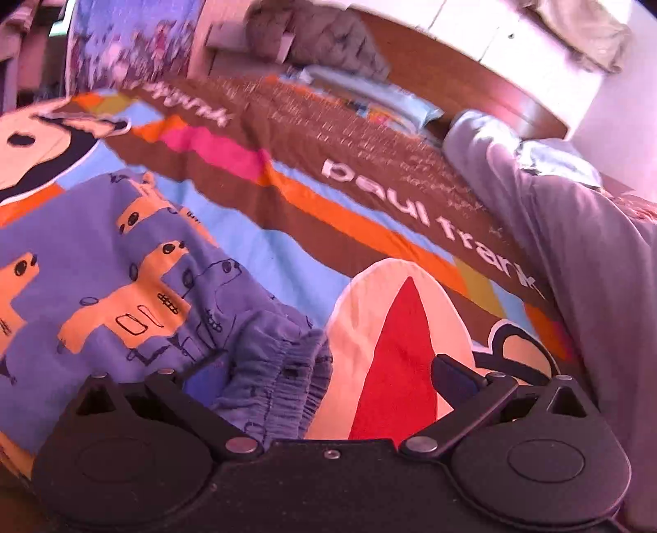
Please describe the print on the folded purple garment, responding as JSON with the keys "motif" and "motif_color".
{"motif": "cartoon animals", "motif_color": "orange"}
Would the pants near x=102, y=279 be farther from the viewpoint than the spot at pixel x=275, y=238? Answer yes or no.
no
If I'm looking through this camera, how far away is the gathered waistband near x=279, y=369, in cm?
13cm
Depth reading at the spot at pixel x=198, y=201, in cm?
24cm
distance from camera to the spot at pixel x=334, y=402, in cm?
16cm
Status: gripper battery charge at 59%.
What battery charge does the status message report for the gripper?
The status message reports a gripper battery charge of 59%.
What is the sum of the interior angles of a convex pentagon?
540 degrees
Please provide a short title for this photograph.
Gripper Above a Colorful Bed
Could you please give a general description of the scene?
A black two-fingered gripper is positioned over a bed covered with a colorful, cartoon-style bedspread. A purple garment lies on the left side of the bed, and lavender-gray fabric is draped on the right. A curved wooden headboard and additional fabric items are visible in the background.
